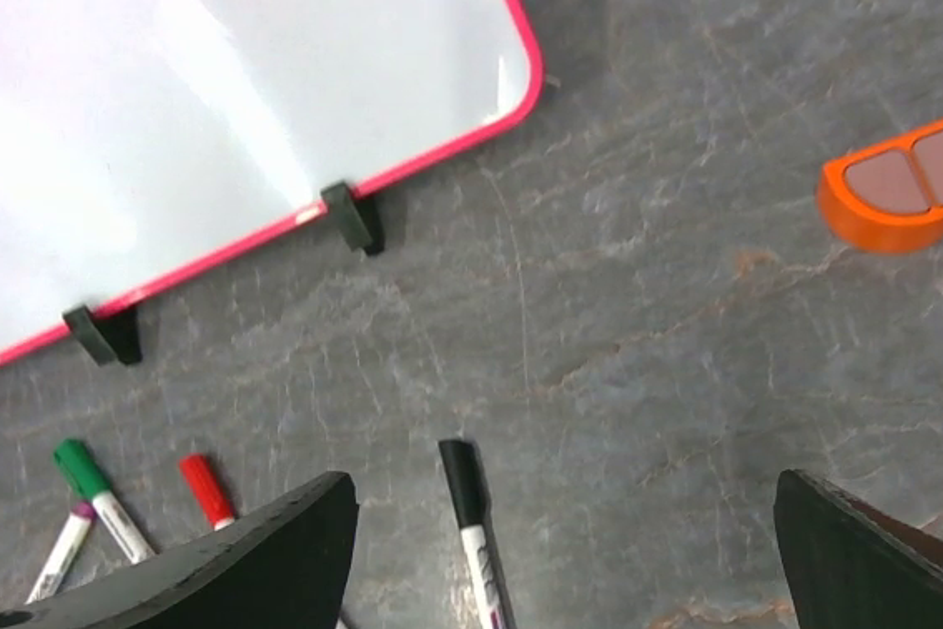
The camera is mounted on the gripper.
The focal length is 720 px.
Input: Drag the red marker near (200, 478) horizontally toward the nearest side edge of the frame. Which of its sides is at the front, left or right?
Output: Left.
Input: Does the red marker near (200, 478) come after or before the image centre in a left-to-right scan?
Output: Before.
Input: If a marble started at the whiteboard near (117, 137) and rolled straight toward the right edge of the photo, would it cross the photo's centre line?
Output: Yes.
